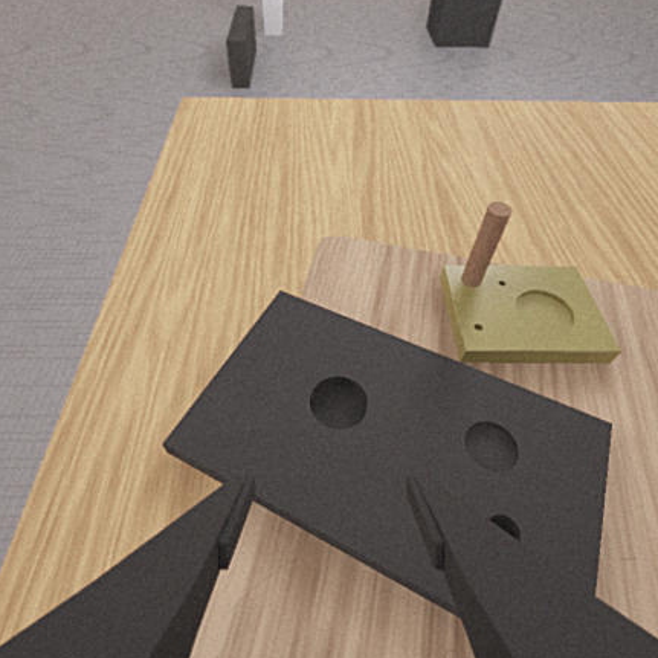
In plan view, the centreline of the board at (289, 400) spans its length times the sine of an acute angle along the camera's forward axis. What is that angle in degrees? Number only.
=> 26
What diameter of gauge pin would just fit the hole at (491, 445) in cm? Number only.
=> 2.4
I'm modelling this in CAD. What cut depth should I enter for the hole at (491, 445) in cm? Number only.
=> 0.4
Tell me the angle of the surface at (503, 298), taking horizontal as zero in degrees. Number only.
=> 0
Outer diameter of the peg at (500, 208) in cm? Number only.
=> 1.2
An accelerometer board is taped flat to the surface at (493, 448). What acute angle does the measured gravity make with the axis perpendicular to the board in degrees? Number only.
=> 0
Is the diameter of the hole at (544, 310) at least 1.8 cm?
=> yes
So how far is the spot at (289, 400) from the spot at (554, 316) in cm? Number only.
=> 16.1
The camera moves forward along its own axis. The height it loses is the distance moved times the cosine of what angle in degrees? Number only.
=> 37
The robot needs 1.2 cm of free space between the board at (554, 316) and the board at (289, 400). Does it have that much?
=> no
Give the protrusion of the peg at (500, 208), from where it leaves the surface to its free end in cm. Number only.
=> 5.3
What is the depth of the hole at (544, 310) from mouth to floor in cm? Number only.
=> 0.4
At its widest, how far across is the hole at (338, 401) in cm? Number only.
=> 2.9
